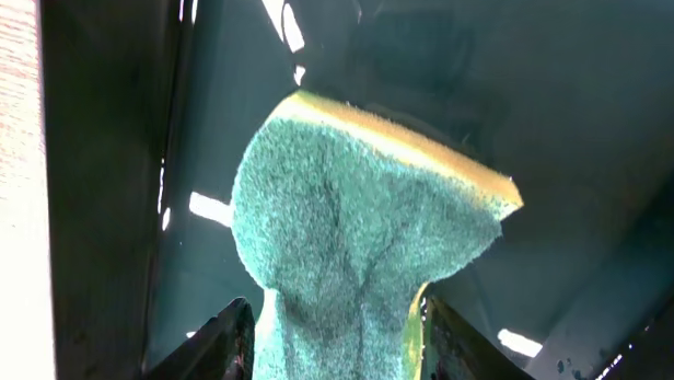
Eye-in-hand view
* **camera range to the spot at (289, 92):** 4.3 inches.
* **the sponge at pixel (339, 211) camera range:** 3.3 inches.
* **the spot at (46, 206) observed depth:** 3.5 inches.
